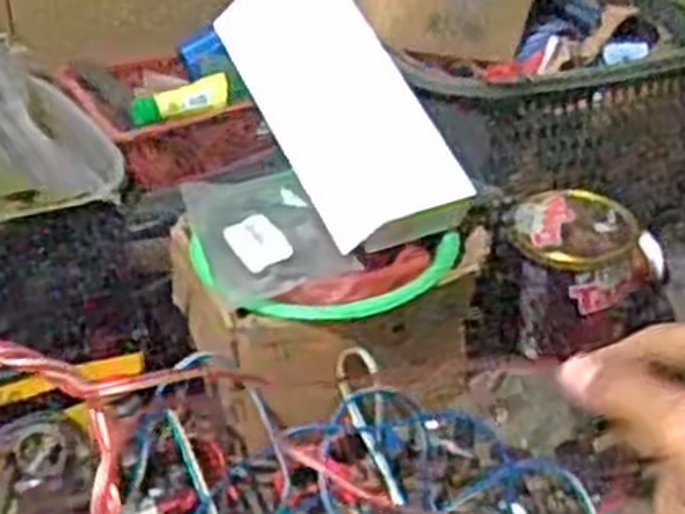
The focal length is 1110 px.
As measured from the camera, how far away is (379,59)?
1.157 meters

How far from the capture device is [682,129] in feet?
4.513

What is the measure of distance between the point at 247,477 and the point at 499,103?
0.500 metres

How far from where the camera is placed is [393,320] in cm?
111.9

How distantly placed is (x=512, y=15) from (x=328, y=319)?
0.438 m

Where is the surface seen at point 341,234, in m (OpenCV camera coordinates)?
(-0.001, -0.023, 1.096)

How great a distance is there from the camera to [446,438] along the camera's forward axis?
1.149 m

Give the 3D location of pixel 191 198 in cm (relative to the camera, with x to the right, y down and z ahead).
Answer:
(-16.7, -6.5, 122.2)

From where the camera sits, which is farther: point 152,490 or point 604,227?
point 604,227

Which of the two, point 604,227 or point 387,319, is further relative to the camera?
point 604,227

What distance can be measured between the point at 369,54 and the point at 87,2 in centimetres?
45.1

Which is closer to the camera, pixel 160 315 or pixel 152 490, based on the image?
pixel 152 490

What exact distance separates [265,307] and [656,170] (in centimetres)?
59.4

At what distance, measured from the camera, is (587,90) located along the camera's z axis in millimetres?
1289

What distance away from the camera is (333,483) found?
110.3 centimetres

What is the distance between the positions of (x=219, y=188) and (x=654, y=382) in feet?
2.851

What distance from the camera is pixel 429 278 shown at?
3.715 ft

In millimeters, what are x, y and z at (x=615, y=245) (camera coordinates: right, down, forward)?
(306, -13, 1254)

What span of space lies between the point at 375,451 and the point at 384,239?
0.209m

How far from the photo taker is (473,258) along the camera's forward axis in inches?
45.62

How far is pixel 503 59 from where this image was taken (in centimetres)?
128.3
